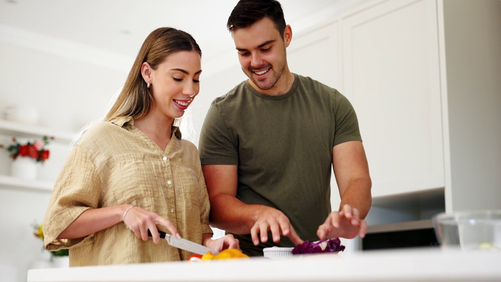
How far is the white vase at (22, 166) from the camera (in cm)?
375.0
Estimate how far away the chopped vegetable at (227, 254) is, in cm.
86.2
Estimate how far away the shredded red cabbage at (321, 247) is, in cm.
96.5
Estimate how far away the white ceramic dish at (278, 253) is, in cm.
96.5
